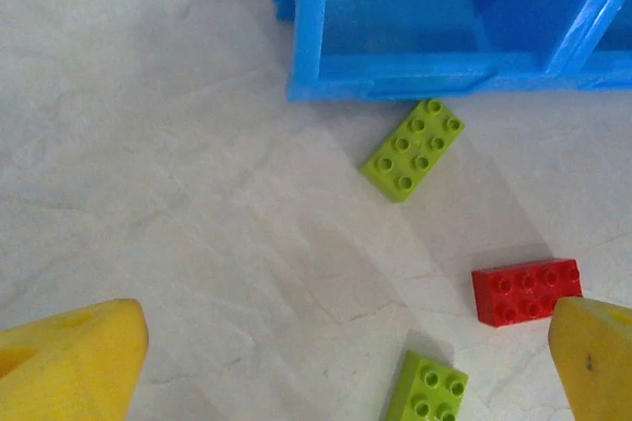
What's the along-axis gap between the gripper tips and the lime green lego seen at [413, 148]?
164 mm.

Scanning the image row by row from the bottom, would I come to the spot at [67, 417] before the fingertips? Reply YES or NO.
YES.

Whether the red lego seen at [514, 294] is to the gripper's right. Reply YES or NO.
YES.

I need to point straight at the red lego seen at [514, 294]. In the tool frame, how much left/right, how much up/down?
101 mm to the right, 111 mm down.

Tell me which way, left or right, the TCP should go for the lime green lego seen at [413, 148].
Right.

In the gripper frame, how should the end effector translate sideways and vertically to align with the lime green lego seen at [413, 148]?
41 mm to the right, 33 mm down.

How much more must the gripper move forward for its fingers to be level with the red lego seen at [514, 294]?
125 mm.

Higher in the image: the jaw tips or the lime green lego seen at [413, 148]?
The lime green lego seen at [413, 148].

